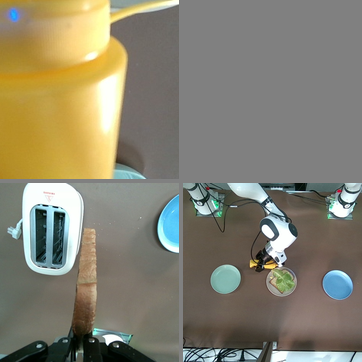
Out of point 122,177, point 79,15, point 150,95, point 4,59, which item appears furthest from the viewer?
point 122,177

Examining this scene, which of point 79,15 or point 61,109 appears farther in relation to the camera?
point 79,15

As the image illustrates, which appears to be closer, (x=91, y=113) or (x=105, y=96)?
(x=91, y=113)

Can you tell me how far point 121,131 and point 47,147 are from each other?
0.867 ft

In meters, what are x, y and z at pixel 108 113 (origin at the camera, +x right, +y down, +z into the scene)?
(0.009, 0.012, 0.140)

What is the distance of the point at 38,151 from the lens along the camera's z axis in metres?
0.060

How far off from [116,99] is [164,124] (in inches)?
7.24

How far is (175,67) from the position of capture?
0.913 ft

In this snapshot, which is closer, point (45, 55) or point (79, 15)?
point (45, 55)

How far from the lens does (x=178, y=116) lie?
12.96 inches

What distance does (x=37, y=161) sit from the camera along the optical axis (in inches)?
2.38

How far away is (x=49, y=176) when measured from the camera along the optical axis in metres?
0.063

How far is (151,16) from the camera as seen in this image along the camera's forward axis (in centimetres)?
23.5

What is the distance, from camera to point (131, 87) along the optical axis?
0.279 metres

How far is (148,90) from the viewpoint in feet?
0.948

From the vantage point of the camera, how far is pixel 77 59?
0.064 meters

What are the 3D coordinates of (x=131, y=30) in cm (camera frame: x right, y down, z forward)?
(3.3, -4.6, 23.8)

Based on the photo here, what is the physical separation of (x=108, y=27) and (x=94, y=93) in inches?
4.26

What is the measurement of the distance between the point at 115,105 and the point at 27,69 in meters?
0.107

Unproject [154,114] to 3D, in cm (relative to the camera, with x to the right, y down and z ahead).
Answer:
(6.8, 2.7, 31.4)

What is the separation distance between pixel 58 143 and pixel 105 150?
5.8 centimetres

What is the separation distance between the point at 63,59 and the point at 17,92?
0.039 ft

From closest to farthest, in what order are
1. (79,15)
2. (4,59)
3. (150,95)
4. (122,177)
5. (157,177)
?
(4,59) → (79,15) → (150,95) → (122,177) → (157,177)
